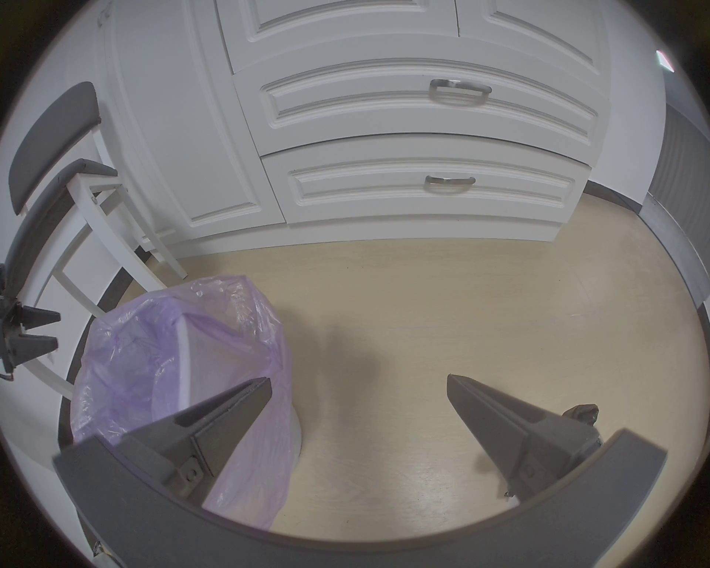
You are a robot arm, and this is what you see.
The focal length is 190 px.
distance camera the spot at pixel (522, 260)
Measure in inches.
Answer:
Around 15.9 in.
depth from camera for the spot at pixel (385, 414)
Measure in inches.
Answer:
Around 10.1 in.
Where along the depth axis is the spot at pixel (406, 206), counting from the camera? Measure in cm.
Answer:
Around 41.7 cm.
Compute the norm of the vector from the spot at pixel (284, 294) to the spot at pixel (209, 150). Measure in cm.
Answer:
Around 39.0 cm.
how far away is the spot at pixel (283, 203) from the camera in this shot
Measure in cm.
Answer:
Around 43.5 cm.
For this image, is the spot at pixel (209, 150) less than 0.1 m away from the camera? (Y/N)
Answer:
N.
